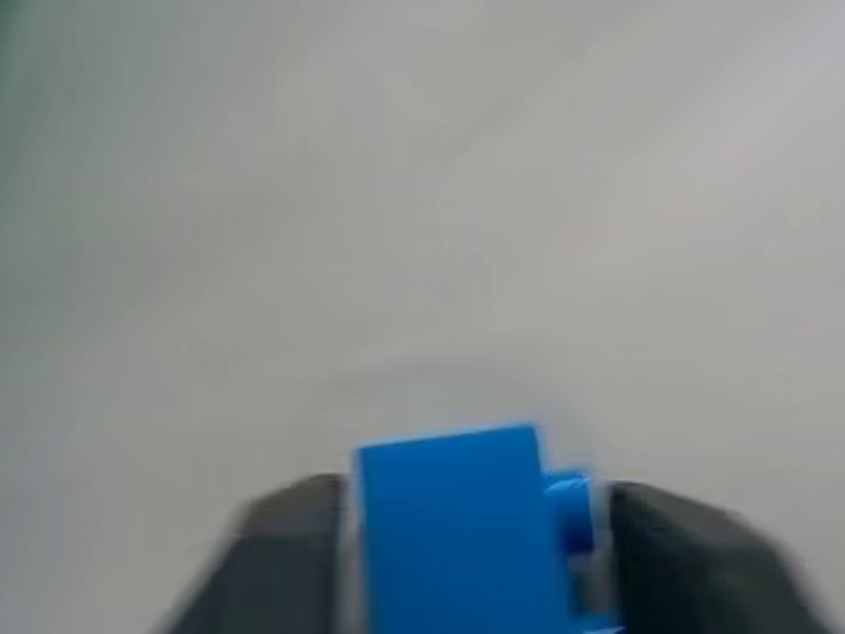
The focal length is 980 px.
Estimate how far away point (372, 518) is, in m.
0.102
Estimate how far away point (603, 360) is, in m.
0.109
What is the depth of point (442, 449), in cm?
10.6
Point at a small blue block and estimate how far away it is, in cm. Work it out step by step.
Location: (472, 536)
Endpoints: (371, 603), (568, 586)
Apparent size = √((568 − 371)² + (603 − 586)²) = 198 px
Actual size ≈ 2.0 cm
Distance = focal length × actual size / apparent size = 980 × 2.0 / 198 = 9.9 cm
